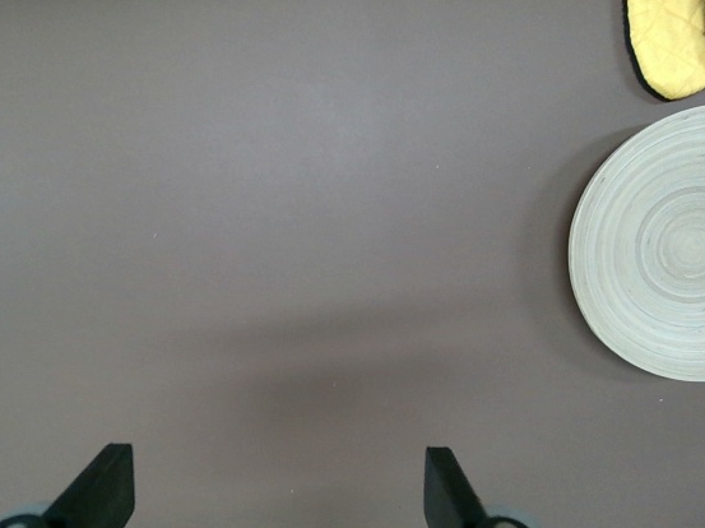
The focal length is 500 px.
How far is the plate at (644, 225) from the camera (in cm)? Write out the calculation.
Physical size ≈ 26.3 cm
Edge pixels: (642, 130), (642, 367)
Size in the image = 367 - 130 = 237 px
Distance from the camera = focal length * physical size / size in the image = 500 * 26.3 / 237 = 55.5 cm
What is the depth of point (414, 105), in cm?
54.5
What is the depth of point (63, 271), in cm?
58.6
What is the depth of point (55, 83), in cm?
55.8
